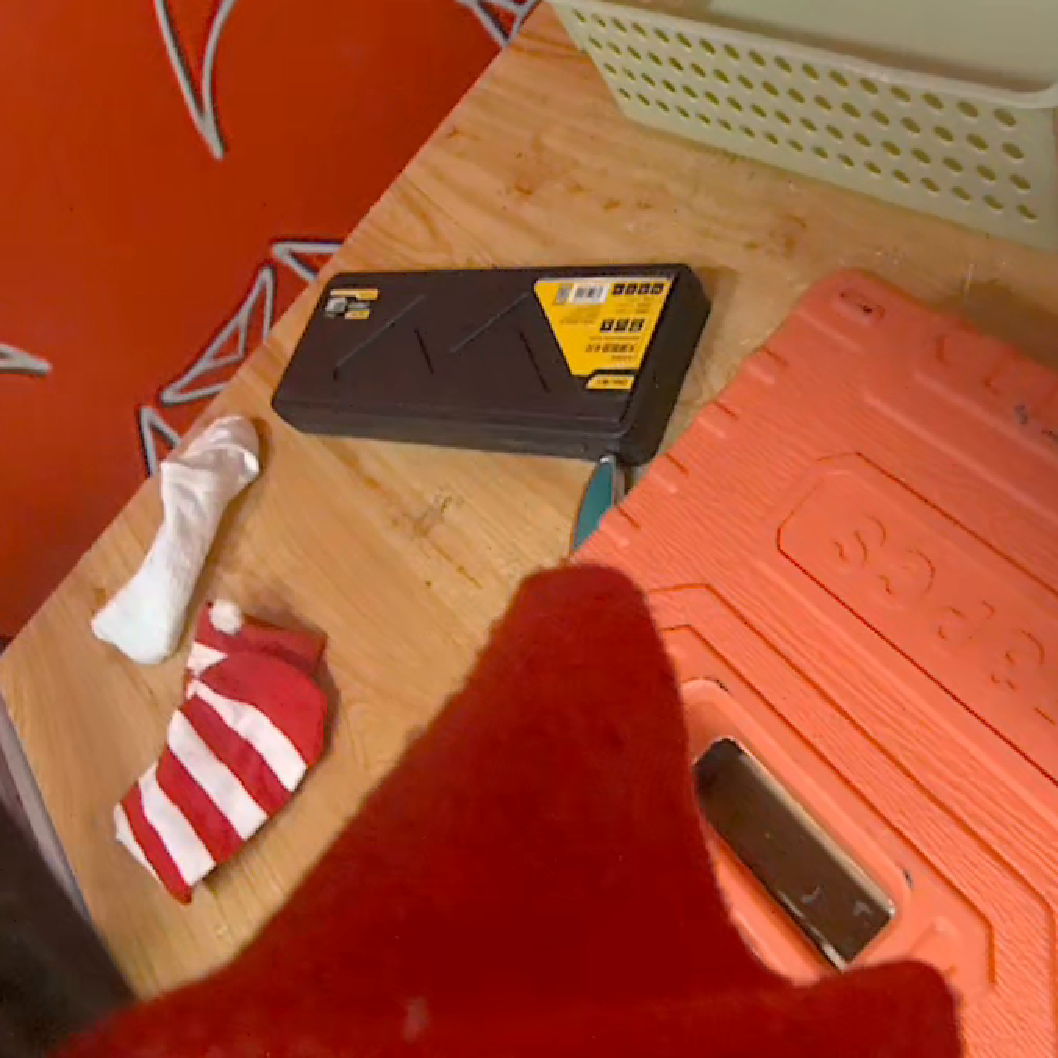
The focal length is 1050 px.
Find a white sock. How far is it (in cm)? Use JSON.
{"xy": [200, 477], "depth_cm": 58.5}
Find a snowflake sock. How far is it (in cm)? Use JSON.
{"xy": [252, 718], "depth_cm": 50.4}
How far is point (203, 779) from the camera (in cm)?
50.6
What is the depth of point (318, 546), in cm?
56.4
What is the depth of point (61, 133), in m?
0.59
